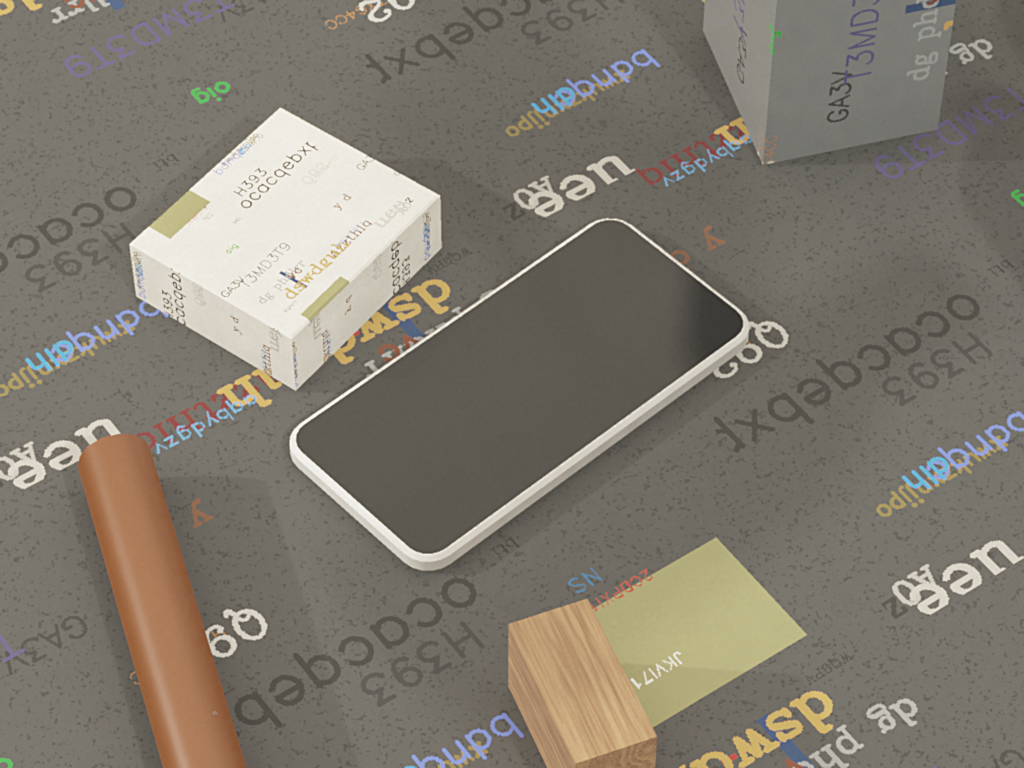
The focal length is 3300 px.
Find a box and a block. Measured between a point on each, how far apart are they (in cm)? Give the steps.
Box: pixel (287, 247), depth ≈ 115.2 cm
Block: pixel (576, 692), depth ≈ 102.6 cm
Offset across the image ≈ 17.4 cm
Depth offset = 115.2 - 102.6 = 12.6 cm
Total distance = sqrt(offset across the image^2 + depth offset^2) = sqrt(17.4^2 + 12.6^2) = 21.5 cm
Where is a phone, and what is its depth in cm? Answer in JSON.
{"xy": [517, 393], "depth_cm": 113.7}
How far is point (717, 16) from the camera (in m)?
1.24
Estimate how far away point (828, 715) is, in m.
1.06
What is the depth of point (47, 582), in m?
1.10
